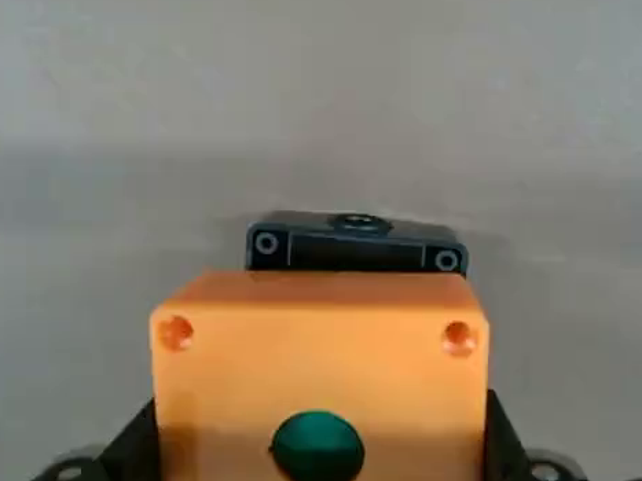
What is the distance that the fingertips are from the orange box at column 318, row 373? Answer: The gap is 4.2cm.
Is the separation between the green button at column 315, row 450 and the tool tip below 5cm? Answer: Yes.
